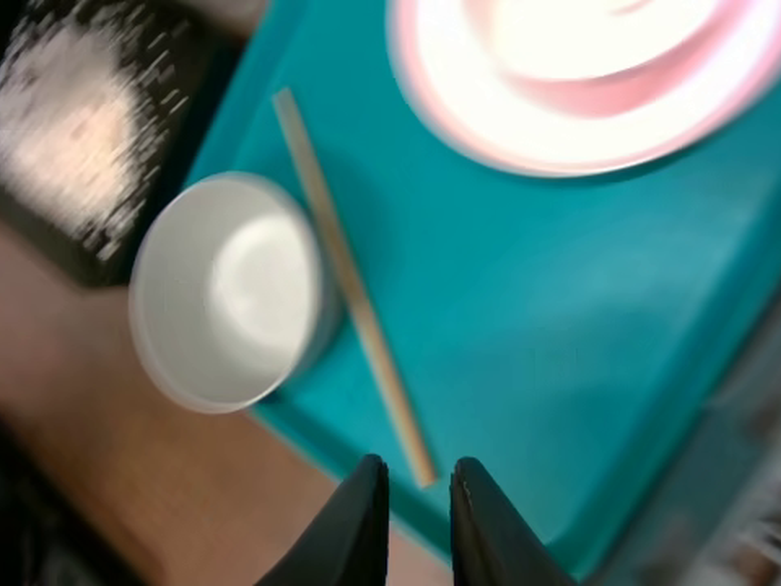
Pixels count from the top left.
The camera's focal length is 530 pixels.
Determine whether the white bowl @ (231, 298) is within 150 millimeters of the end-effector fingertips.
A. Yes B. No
B
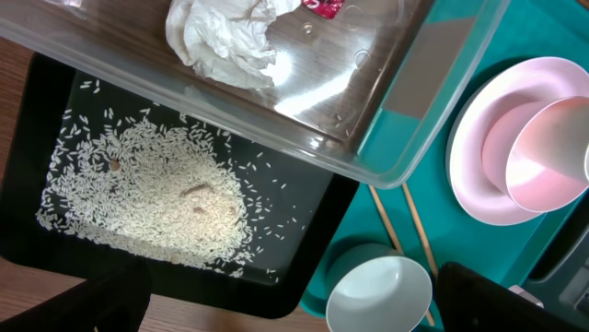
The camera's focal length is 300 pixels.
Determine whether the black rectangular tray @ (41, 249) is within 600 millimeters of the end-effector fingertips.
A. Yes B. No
A
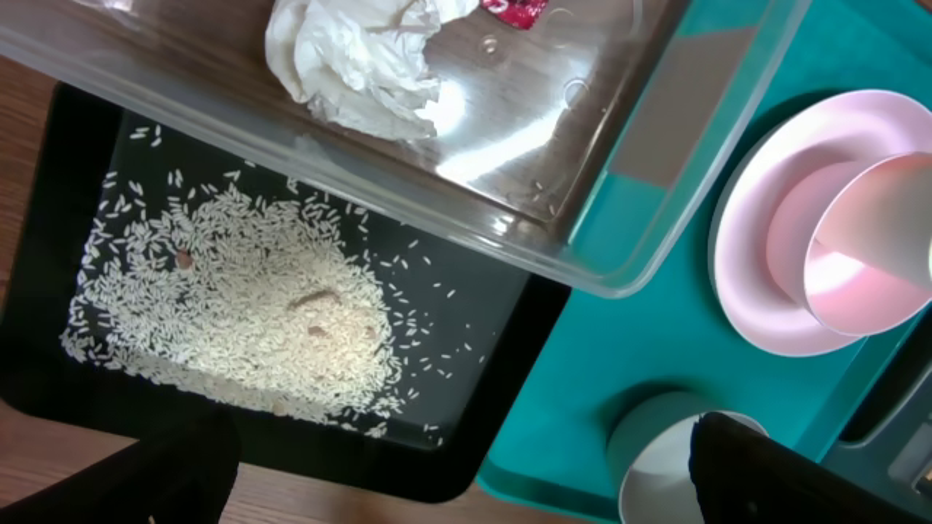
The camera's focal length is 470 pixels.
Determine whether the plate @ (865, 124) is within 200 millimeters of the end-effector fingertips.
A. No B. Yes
A
